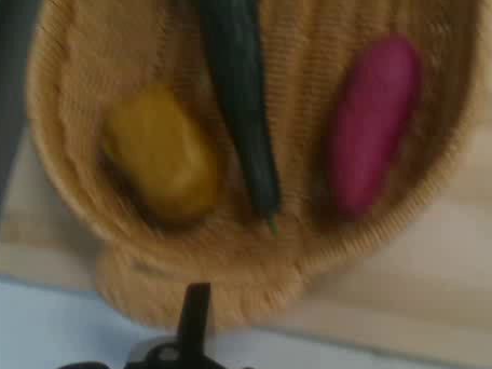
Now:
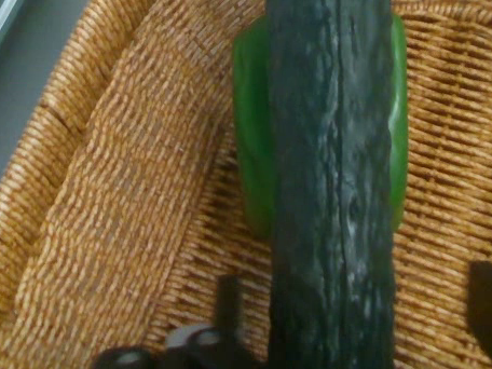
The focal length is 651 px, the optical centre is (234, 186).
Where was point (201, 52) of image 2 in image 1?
out of view
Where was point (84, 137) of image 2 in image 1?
out of view
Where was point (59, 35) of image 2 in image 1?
out of view
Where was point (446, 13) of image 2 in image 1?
out of view
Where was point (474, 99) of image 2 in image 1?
out of view
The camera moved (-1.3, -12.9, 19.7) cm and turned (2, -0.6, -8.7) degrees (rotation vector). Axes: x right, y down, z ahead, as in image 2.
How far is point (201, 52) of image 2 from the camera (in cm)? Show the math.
In image 1: out of view, so can't triangulate
Depth ≈ 28.2 cm
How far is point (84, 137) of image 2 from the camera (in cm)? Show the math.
In image 1: out of view, so can't triangulate
Depth ≈ 24.0 cm
